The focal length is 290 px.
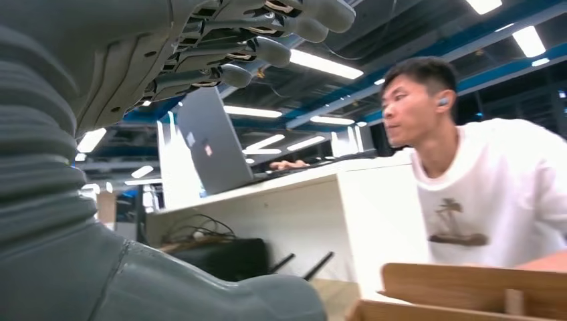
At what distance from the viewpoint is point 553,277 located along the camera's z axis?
17.0 cm

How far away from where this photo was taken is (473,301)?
0.650 ft

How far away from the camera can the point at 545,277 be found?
6.79 inches

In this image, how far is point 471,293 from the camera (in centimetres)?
19.9

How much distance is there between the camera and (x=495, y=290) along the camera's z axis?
0.190m
